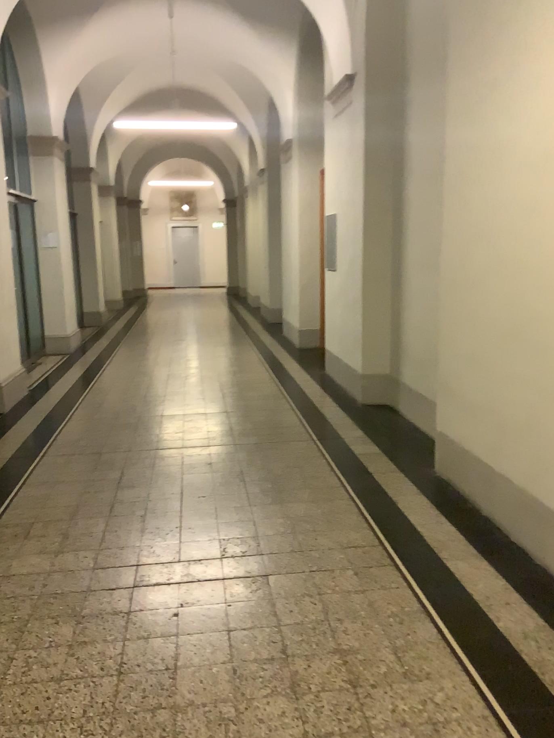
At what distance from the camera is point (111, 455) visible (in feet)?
15.2

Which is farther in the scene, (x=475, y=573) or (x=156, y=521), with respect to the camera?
(x=156, y=521)

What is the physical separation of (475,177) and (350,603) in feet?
7.53

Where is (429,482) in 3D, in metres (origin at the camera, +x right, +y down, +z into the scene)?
(0.95, 0.71, 4.04)

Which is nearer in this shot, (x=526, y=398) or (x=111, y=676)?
(x=111, y=676)

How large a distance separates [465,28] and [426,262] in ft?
5.94

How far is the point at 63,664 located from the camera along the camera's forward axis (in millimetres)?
2334

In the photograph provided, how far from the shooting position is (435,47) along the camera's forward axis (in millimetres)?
4064

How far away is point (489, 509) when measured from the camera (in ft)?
11.6

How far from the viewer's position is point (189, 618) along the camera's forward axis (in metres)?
2.61

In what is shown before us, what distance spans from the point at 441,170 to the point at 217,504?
2.74 meters

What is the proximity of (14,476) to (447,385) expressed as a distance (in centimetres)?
290

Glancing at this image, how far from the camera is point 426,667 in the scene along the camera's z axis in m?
2.29

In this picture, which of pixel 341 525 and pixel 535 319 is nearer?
pixel 535 319

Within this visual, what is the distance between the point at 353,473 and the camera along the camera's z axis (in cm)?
424

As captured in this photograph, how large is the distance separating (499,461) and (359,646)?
1412mm

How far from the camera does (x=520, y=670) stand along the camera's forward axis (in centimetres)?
226

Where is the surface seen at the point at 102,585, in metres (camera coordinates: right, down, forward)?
(-0.77, 0.96, 2.87)

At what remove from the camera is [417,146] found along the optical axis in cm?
480

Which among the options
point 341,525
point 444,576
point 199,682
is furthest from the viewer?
point 341,525

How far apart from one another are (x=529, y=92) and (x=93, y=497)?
10.4 ft

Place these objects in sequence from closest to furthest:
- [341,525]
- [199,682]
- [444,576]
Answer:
1. [199,682]
2. [444,576]
3. [341,525]

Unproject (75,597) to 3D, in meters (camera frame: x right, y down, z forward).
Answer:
(-0.87, 0.98, 2.77)
